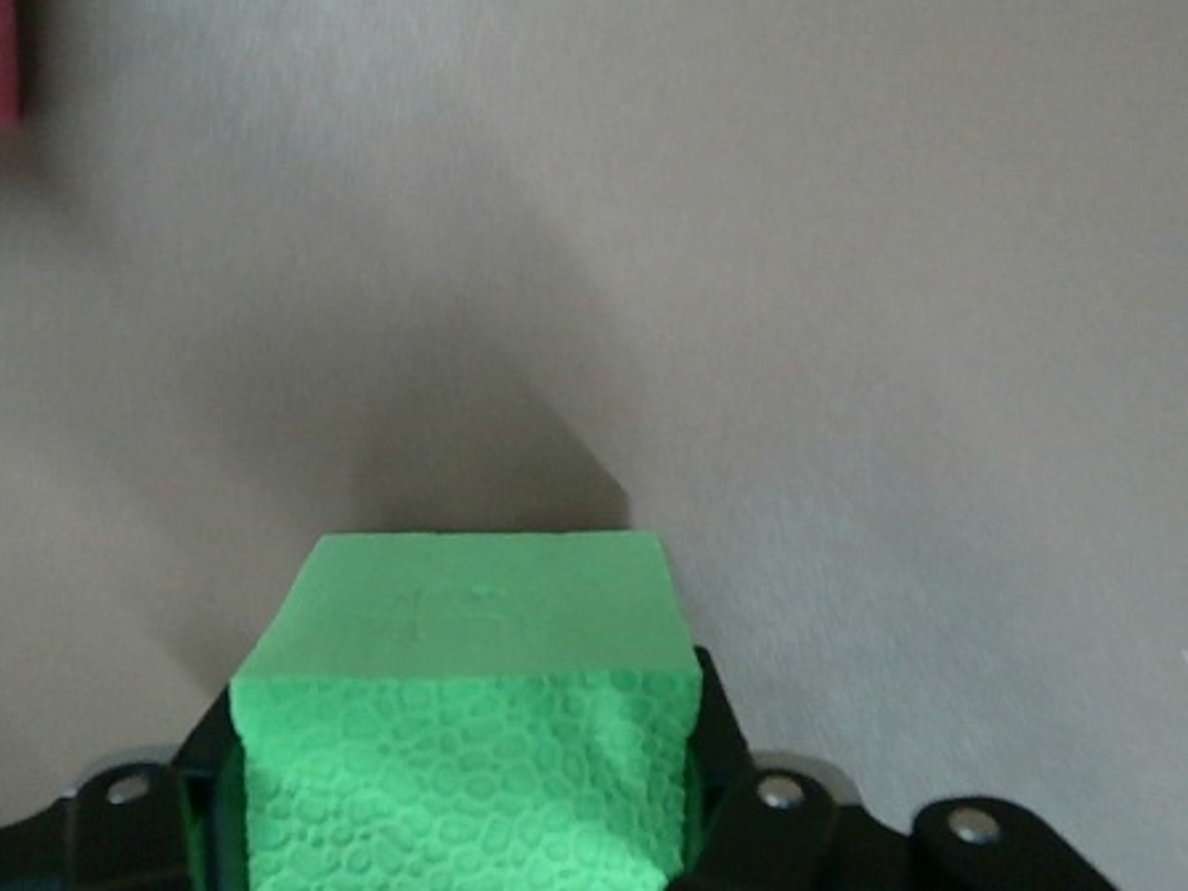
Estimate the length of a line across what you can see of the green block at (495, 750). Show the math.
Physical span ≈ 5.6 cm
Edges: (247, 750), (685, 750)
Apparent span = 685 - 247 = 438 px
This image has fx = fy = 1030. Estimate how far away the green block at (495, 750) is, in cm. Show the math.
Distance from the camera = focal length * physical span / apparent span = 1030 * 5.6 / 438 = 13.2 cm
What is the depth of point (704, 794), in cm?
12.1
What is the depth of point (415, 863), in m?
0.134
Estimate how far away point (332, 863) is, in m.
0.133
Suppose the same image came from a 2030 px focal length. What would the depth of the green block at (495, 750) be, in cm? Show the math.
Distance from the camera = focal length * physical span / apparent span = 2030 * 5.6 / 438 = 26.0 cm
